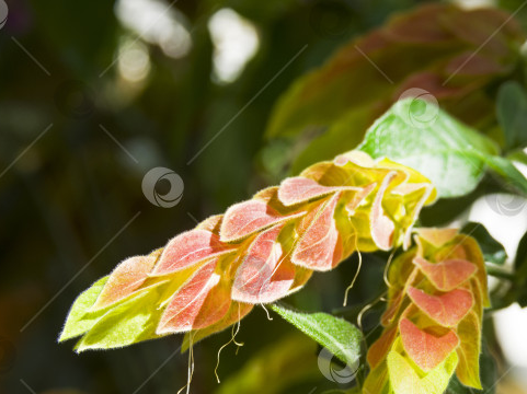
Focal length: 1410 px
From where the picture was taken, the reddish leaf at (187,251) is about 27.6cm away.
